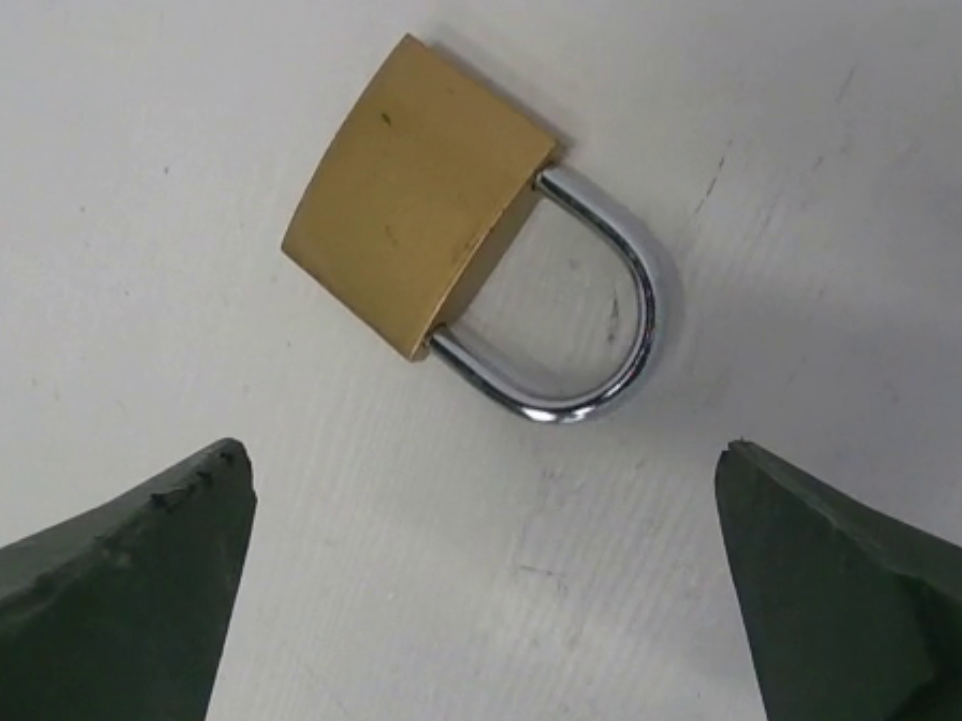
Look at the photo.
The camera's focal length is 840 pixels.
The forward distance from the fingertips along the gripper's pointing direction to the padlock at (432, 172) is 0.08 m.
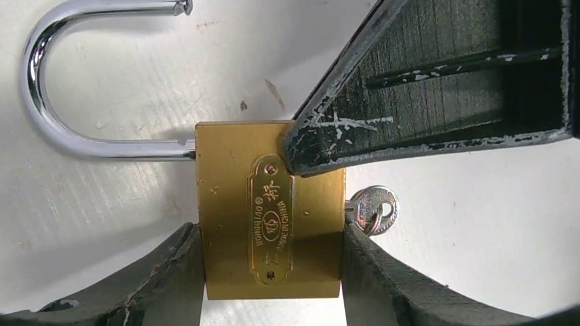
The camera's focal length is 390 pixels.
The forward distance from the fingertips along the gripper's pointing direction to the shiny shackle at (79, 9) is 0.06 m.
